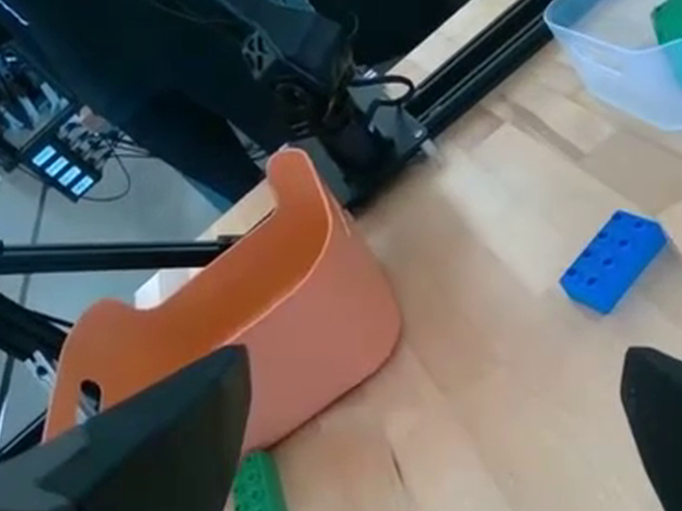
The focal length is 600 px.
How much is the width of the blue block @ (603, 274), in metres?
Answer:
That'd be about 0.036 m.
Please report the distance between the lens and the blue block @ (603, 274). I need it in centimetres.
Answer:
Looks like 37.1 cm.
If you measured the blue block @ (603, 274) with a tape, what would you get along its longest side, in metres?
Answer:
Somewhere around 0.067 m.
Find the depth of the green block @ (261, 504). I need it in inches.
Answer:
Roughly 16.4 in from the viewpoint.
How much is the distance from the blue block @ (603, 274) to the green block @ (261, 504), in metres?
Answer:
That's roughly 0.277 m.
